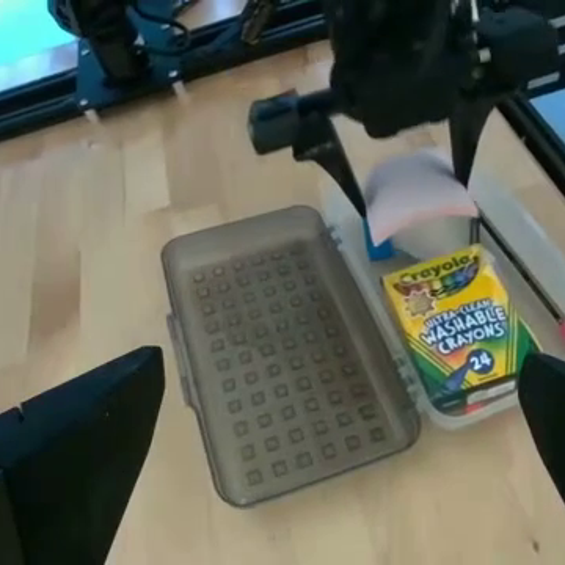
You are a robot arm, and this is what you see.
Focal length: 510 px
In the wrist camera view, aligning the jaws with the lid seen at (297, 397) takes a move of 1 cm left and 14 cm down.
The forward offset of the lid seen at (297, 397) from the gripper's fingertips along the tool axis is 21 cm.
